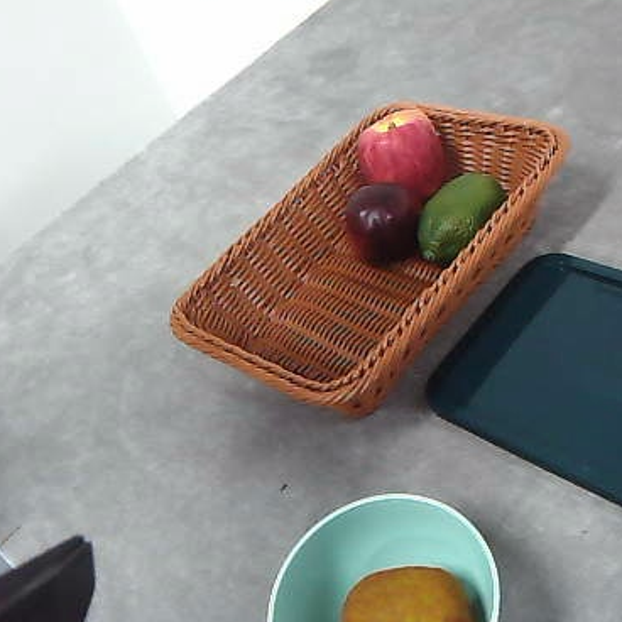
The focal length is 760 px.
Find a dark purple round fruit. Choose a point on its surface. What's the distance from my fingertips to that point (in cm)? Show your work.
Where the fingertips would meet: at (379, 559), depth ~ 12.3 cm
Dark purple round fruit: at (381, 222), depth ~ 56.8 cm
Forward = object depth - fingertip depth = 56.8 - 12.3 = 44.5 cm
Right of the fingertips ~ 0.5 cm
Down from the fingertips ~ -14.5 cm
Distance = sqrt(forward**2 + right**2 + down**2) = sqrt(44.5**2 + 0.5**2 + (-14.5)**2) = 46.8 cm
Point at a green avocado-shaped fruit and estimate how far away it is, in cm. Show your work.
Location: (460, 215)
Edge pixels: (421, 253), (489, 174)
Size in the image = sqrt((489 - 421)**2 + (253 - 174)**2) = 104 px
True size ~ 7.7 cm
Distance = focal length * true size / size in the image = 760 * 7.7 / 104 = 56.3 cm
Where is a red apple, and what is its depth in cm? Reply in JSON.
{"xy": [398, 147], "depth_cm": 59.7}
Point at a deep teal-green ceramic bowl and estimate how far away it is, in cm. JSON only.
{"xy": [311, 556], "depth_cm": 42.7}
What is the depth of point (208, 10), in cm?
113.9
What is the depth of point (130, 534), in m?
0.525
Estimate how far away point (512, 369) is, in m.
0.518
